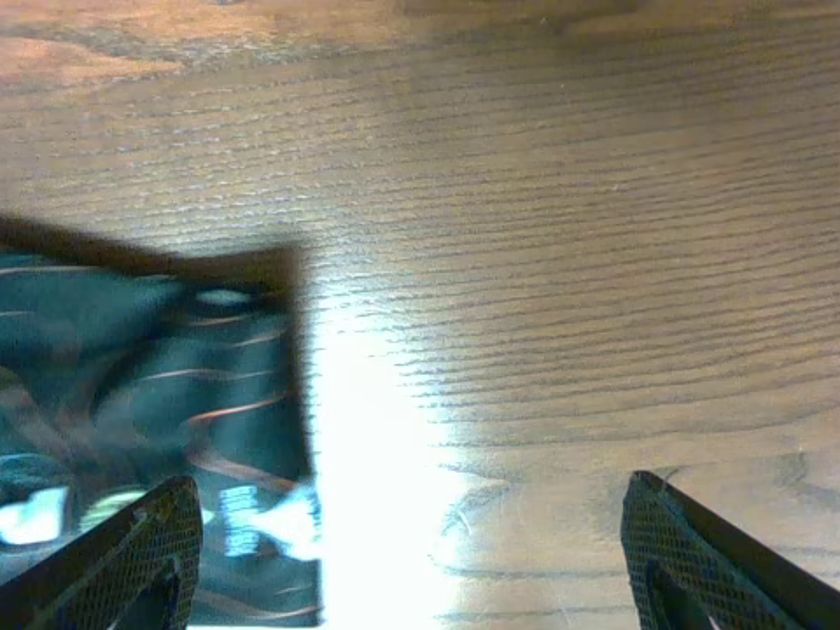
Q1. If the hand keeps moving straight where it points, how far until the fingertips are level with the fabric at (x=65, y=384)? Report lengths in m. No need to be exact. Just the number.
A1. 0.12

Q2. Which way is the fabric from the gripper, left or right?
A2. left

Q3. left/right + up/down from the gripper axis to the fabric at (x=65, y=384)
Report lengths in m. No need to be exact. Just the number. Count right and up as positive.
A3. [-0.13, -0.05]

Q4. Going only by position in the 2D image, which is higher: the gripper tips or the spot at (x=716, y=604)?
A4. the gripper tips

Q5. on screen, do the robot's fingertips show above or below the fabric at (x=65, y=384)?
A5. below

